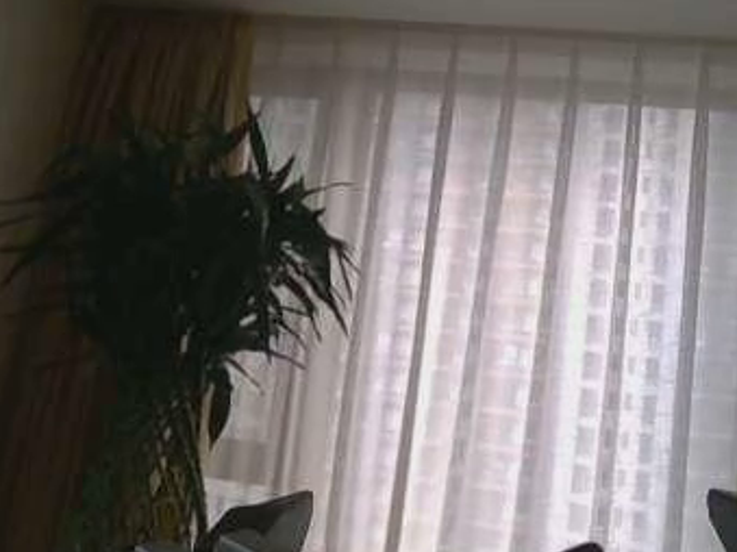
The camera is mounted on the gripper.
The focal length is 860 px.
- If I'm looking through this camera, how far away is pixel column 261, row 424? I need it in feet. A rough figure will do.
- roughly 8 ft
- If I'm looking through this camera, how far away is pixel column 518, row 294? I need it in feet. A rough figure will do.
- roughly 8 ft
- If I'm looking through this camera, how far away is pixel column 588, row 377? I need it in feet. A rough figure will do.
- roughly 8 ft
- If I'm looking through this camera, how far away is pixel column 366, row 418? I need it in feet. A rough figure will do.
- roughly 8 ft
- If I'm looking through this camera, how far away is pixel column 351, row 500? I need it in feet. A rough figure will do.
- roughly 8 ft
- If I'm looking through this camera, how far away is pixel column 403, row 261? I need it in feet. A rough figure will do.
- roughly 8 ft
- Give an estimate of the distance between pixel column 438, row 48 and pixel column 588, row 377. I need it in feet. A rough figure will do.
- roughly 4 ft
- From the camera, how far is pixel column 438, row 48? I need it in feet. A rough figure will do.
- roughly 9 ft
